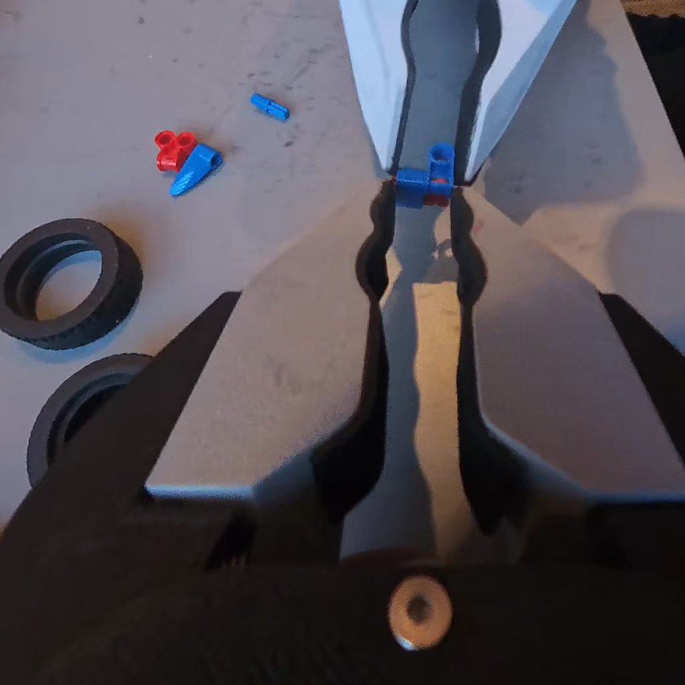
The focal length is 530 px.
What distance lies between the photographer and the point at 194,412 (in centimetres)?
8.1

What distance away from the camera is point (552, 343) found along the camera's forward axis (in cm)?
8.2

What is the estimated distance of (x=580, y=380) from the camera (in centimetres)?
7.6

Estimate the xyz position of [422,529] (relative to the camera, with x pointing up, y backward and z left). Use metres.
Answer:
(-0.049, -0.158, -0.024)

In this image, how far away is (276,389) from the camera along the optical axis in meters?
0.08

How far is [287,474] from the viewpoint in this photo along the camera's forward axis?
0.07 meters

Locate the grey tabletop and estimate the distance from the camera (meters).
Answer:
(79,29), 0.240 meters

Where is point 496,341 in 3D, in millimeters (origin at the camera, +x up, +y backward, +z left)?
(1, -84, -25)

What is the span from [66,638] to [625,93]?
21.7cm

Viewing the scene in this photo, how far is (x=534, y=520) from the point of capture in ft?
0.24

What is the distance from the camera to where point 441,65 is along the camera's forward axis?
0.20 meters

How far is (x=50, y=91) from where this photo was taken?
9.09 inches

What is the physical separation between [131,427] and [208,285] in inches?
4.61
